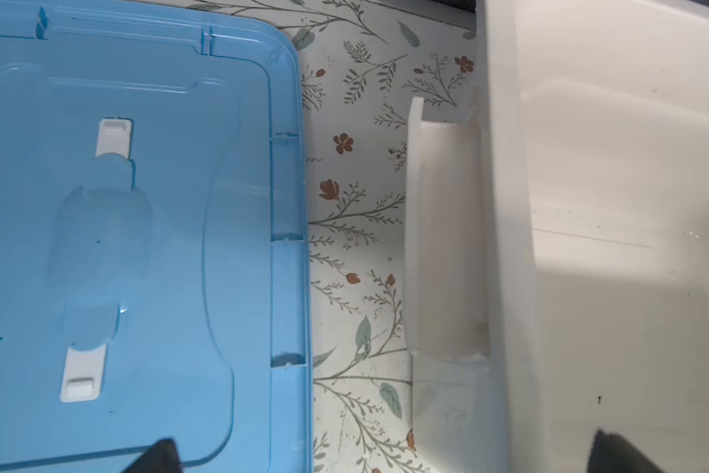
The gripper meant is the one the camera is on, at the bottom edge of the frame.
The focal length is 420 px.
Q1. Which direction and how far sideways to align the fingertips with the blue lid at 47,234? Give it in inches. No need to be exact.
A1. left by 8

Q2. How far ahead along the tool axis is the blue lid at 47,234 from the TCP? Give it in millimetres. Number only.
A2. 161

